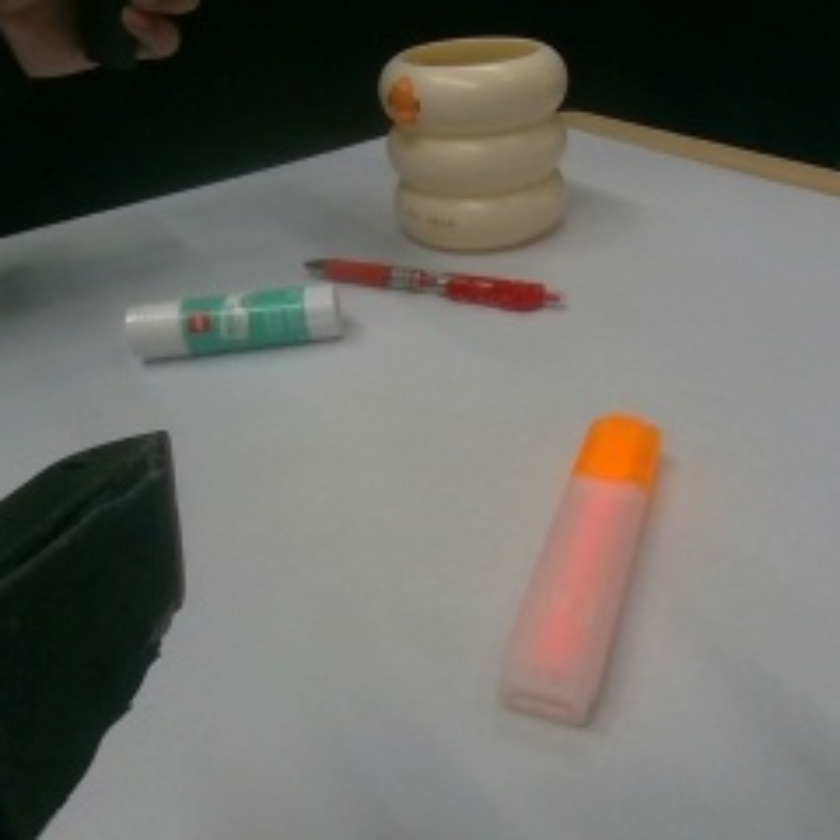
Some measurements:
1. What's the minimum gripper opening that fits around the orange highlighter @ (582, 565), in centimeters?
About 2.7 centimeters.
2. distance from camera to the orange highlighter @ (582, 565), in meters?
About 0.217 meters.
